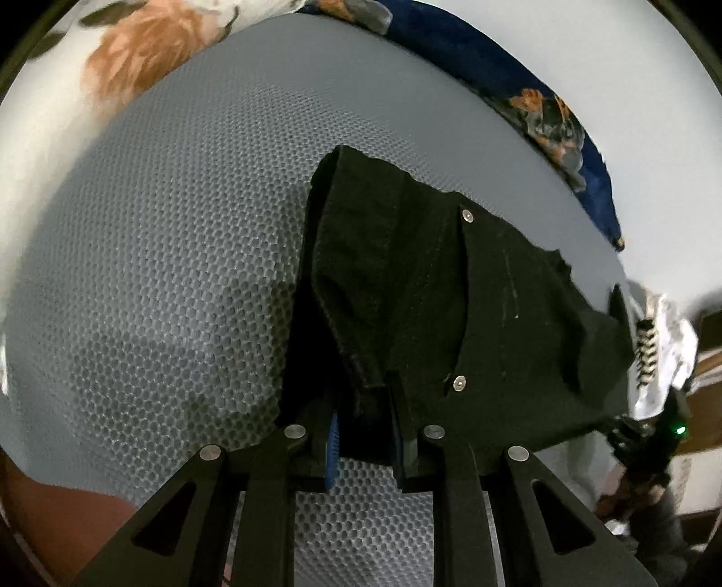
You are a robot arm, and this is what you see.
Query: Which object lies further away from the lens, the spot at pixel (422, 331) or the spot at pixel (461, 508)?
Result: The spot at pixel (422, 331)
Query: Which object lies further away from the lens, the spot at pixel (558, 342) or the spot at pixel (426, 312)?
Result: The spot at pixel (558, 342)
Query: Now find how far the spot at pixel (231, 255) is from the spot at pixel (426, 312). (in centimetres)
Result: ~11.7 cm
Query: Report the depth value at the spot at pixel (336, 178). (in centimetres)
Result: ~13.9 cm
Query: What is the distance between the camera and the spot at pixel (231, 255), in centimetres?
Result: ~14.5 cm
